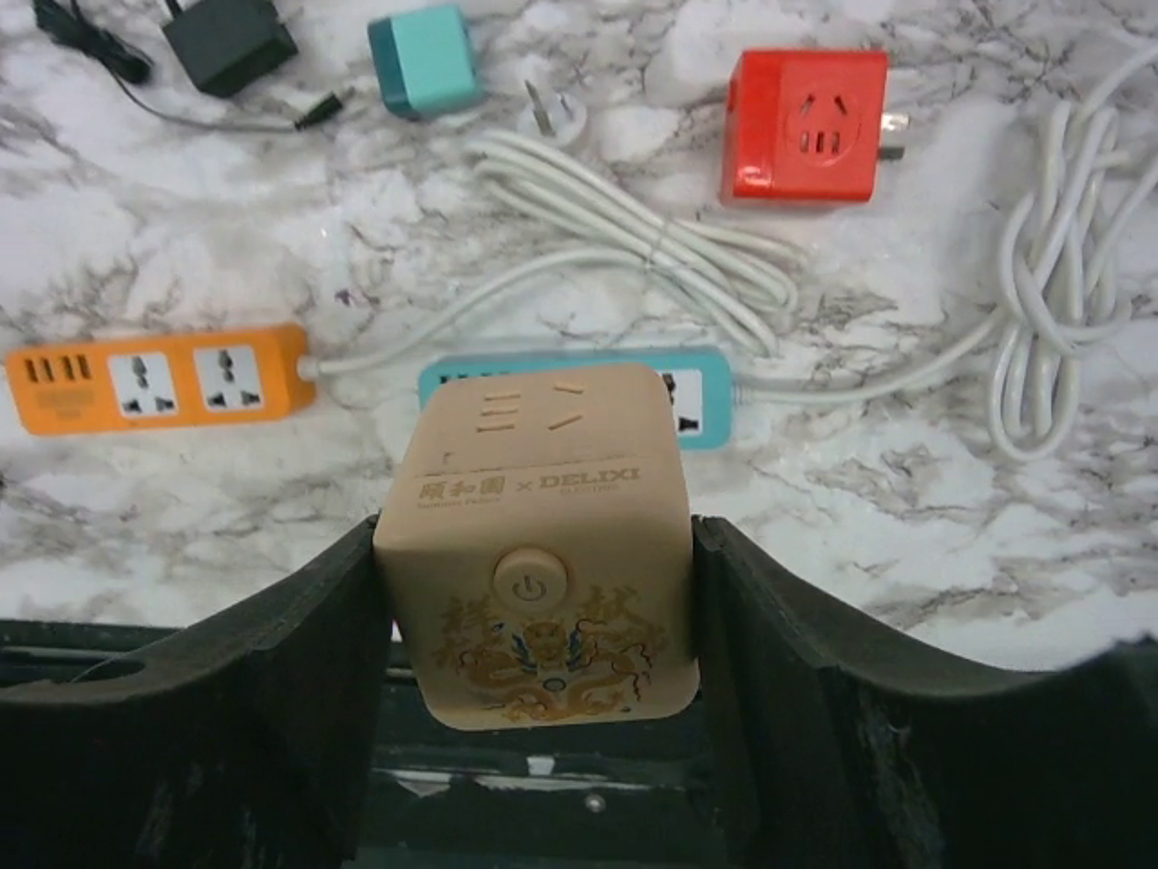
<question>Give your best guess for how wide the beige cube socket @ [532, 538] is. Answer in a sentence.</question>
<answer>The width across the beige cube socket @ [532, 538] works out to 5.4 centimetres.</answer>
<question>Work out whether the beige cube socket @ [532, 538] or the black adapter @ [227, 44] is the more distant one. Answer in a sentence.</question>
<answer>Looking at the beige cube socket @ [532, 538] and the black adapter @ [227, 44], the one further back is the black adapter.</answer>
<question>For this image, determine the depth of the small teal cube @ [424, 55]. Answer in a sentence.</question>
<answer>From where the picture was taken, the small teal cube @ [424, 55] is about 32.9 centimetres away.</answer>
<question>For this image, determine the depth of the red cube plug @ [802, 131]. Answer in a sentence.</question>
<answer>The red cube plug @ [802, 131] appears at a camera distance of 29.3 centimetres.</answer>
